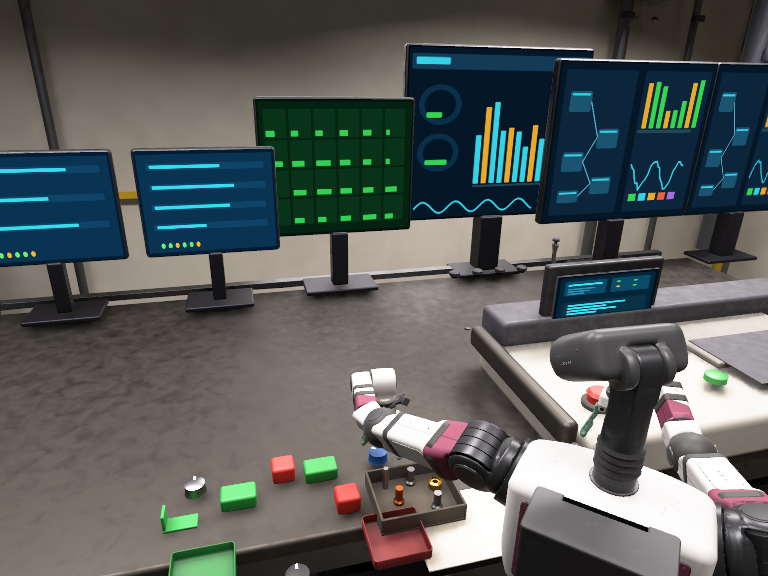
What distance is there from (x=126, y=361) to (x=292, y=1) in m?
2.72

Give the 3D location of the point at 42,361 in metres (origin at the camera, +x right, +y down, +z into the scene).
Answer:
(-1.303, 0.281, 2.046)

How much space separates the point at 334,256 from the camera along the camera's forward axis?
2619 millimetres

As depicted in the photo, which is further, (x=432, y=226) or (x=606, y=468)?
(x=432, y=226)

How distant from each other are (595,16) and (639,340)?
14.089 feet

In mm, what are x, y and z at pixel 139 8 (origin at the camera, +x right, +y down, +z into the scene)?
(-1548, -1769, 3393)

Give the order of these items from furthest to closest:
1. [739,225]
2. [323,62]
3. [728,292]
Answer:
[323,62] → [739,225] → [728,292]

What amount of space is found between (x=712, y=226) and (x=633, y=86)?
1770mm

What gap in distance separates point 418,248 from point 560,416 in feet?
10.35

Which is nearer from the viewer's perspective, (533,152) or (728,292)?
(728,292)

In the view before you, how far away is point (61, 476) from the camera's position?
1.47m

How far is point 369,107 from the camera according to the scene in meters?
2.42

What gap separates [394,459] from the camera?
1.56m

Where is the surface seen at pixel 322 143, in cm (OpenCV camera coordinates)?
(-27.8, -65.4, 242.6)

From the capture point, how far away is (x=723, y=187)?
3043 millimetres

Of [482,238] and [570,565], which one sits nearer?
[570,565]

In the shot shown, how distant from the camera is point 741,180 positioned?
3.06 m

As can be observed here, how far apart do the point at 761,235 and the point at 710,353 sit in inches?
138.47

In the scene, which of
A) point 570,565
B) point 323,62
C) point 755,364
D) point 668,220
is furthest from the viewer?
point 668,220

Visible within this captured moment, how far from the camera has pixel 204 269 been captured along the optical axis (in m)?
4.11

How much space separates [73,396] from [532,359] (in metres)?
1.57

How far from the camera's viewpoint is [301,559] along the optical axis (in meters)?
2.12

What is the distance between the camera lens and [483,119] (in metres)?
2.63
